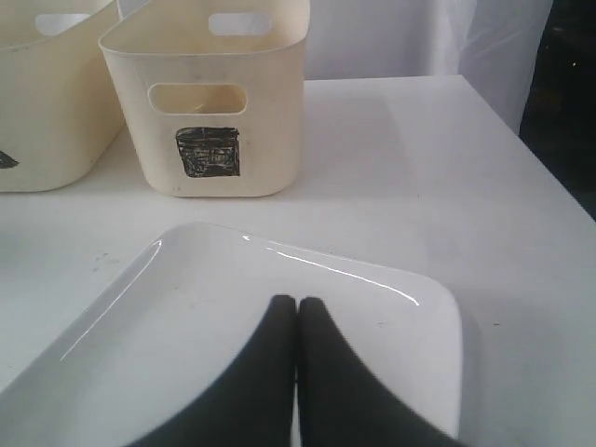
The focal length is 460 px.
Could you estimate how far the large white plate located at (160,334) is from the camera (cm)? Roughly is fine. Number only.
33
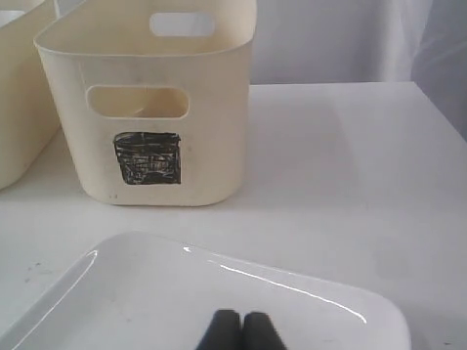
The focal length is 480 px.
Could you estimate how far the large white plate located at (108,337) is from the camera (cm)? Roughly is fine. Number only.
33
